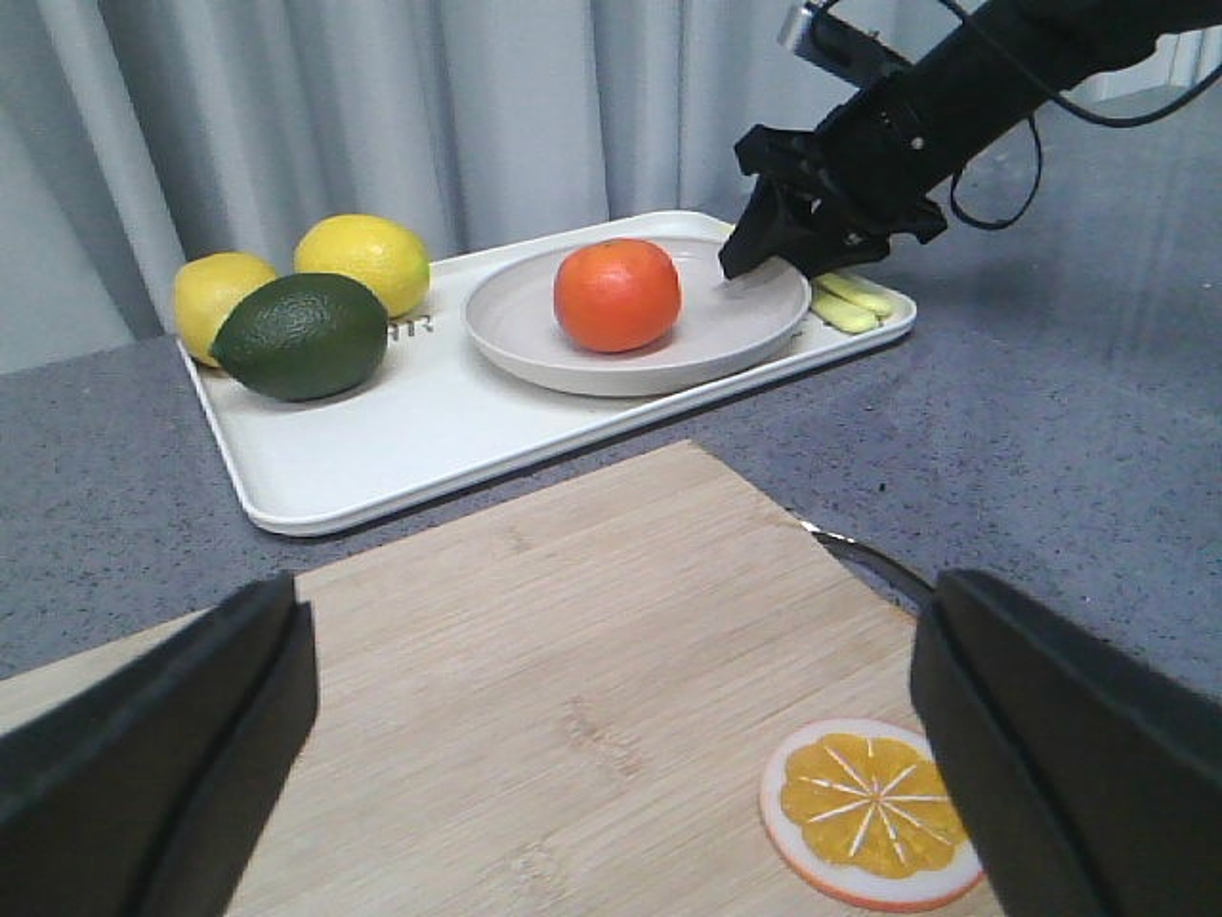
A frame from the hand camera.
Operator: What's the minimum gripper opening that fits around the glossy red-orange orange at (617, 297), in inches? No need to be exact.
Robot: About 3in.
Operator: Depth reading at the white tray at (443, 421), in inches? No need to be exact.
Robot: Estimated at 19in.
Operator: Which of the glossy red-orange orange at (617, 297) and the plate at (736, 323) is the camera farther from?
Robot: The plate is farther.
